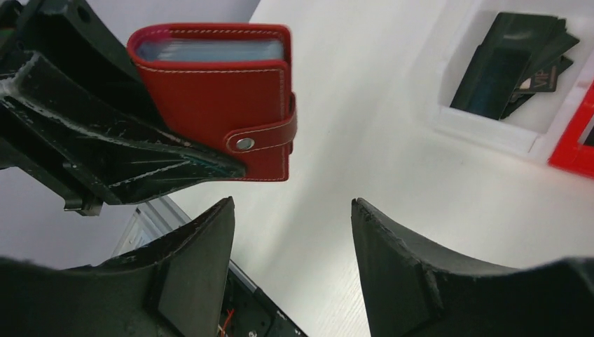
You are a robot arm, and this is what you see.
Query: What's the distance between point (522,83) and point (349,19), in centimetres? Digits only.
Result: 26.6
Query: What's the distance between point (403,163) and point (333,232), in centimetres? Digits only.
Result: 12.7
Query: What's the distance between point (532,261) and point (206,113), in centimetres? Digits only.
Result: 32.8
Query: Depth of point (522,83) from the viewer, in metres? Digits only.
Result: 0.320
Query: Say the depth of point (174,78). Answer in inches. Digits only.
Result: 5.1
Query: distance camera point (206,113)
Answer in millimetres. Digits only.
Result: 150
